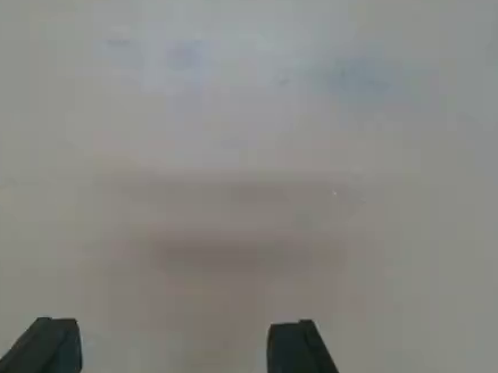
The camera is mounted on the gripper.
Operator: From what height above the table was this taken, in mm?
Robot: 566 mm
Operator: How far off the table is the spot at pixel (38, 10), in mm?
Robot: 0 mm
